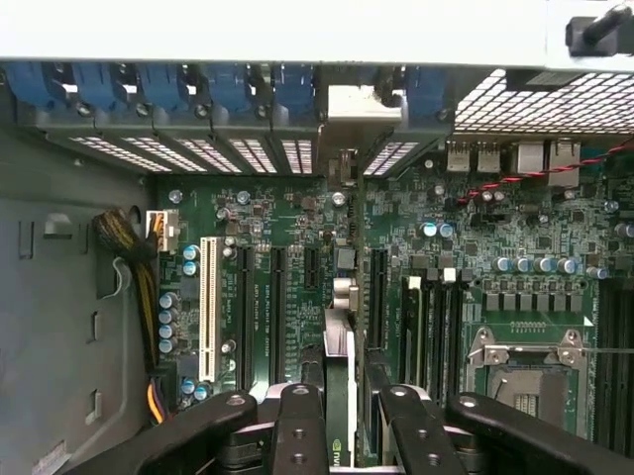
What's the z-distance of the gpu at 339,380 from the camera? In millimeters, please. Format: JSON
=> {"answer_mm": 132}
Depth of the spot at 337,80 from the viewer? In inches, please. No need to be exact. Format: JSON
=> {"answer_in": 5}
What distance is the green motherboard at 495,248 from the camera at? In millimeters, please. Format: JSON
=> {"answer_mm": 241}
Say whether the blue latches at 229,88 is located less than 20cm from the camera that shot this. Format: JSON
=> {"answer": true}
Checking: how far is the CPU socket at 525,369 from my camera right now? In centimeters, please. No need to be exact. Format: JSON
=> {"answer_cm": 24}
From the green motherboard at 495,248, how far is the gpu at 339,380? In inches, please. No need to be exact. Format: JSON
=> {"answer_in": 6}
